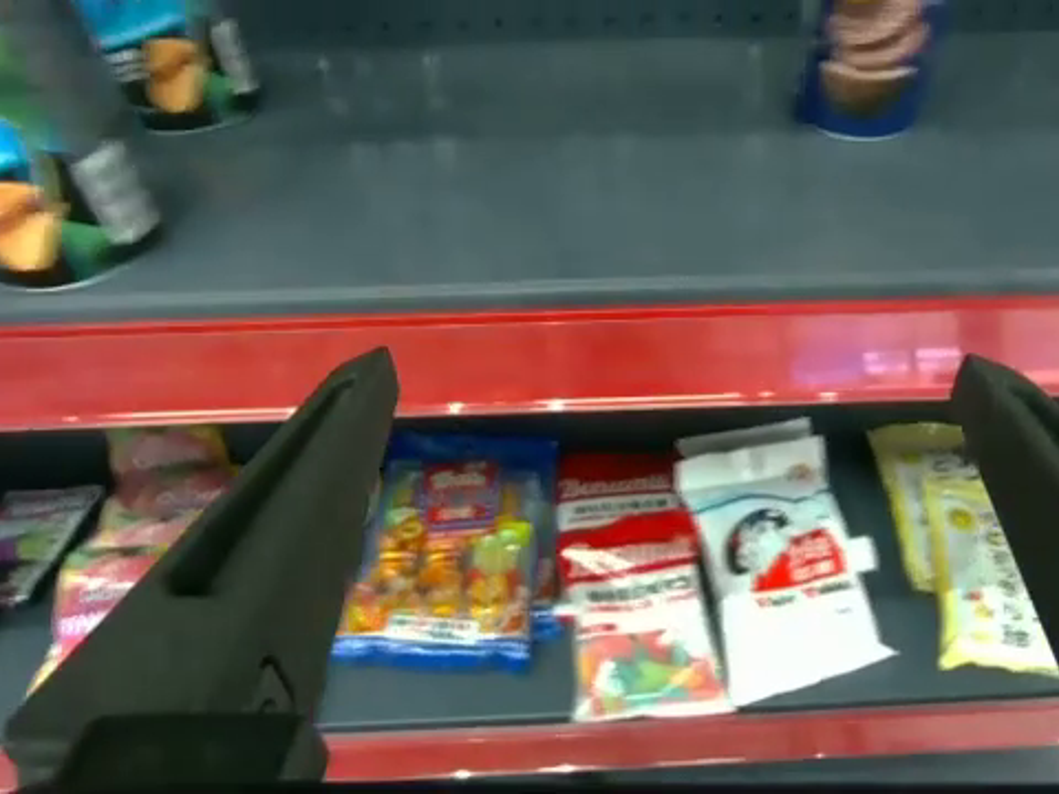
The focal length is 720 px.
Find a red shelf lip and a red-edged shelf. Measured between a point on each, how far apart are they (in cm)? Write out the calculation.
Red shelf lip: at (848, 353), depth ≈ 28.1 cm
Red-edged shelf: at (583, 353), depth ≈ 28.1 cm
Gap in the image plane ≈ 10.3 cm
Depth gap = 28.1 − 28.1 = 0.0 cm
Total distance = √(gap in the image plane² + depth gap²) = √(10.3² + 0.0²) = 10.3 cm
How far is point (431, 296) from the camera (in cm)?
27.9
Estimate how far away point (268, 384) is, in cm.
28.2
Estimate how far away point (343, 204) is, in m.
0.335
